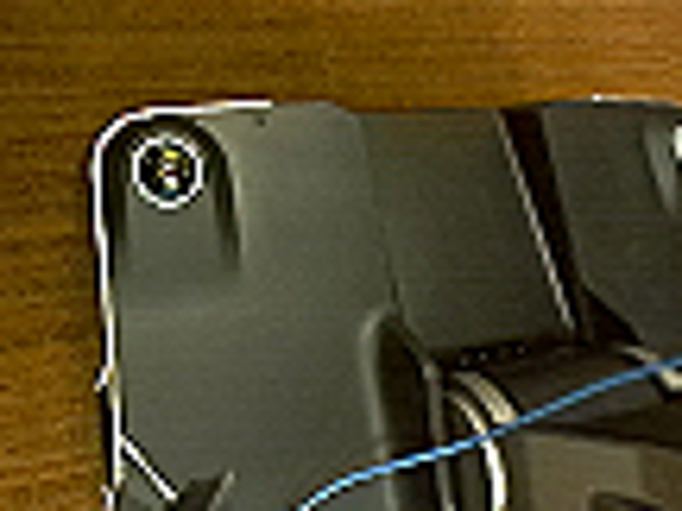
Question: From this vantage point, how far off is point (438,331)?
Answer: Approximately 20 in

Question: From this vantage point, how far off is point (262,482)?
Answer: Approximately 16 in

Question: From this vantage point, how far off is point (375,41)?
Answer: Approximately 28 in

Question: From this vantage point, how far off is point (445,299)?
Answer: Approximately 21 in

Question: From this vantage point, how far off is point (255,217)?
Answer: Approximately 18 in

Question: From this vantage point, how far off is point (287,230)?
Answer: Approximately 18 in

